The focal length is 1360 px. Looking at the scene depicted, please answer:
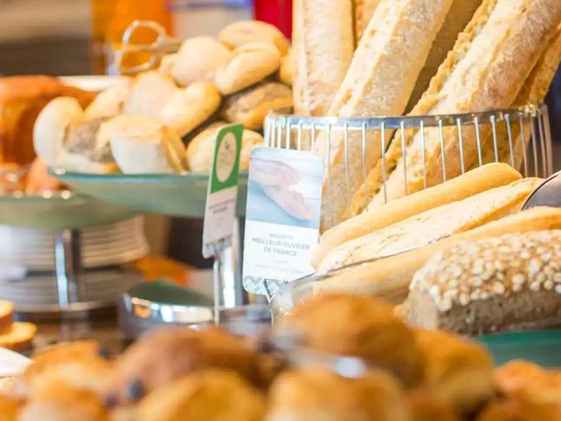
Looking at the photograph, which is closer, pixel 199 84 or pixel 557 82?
pixel 199 84

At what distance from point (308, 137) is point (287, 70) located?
0.39 m

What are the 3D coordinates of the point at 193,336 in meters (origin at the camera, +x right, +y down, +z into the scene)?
(-0.04, 0.06, 0.63)

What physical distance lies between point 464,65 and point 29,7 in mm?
4633

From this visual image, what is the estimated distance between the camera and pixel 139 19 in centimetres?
504

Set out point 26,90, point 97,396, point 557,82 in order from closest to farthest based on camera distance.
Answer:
point 97,396
point 26,90
point 557,82

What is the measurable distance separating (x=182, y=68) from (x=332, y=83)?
1.29 feet

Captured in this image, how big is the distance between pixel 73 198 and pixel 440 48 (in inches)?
26.3

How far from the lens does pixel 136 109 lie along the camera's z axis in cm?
184

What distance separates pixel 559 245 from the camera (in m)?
0.99

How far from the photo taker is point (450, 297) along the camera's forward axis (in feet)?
3.13

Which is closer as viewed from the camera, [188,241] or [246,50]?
[246,50]

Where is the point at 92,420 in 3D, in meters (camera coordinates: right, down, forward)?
(-0.09, 0.10, 0.64)

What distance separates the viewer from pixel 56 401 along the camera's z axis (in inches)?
25.6

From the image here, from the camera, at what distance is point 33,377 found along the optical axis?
73 cm

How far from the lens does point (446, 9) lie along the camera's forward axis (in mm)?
1420

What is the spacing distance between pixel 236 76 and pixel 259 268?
1.49ft

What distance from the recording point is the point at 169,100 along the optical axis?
5.77ft

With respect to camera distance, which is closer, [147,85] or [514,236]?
[514,236]

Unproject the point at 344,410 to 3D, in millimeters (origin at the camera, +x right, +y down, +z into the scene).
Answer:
(26, 81, 547)

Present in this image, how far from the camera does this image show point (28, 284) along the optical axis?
2.17 metres

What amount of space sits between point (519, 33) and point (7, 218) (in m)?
0.92

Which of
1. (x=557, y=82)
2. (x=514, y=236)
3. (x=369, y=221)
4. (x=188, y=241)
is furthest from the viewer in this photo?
(x=557, y=82)
